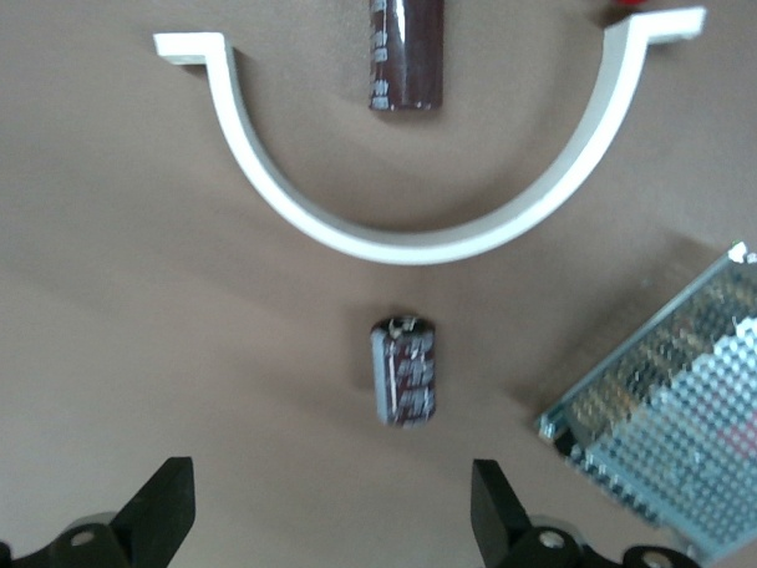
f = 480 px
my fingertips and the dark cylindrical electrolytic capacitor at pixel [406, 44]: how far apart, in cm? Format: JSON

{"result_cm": 16}

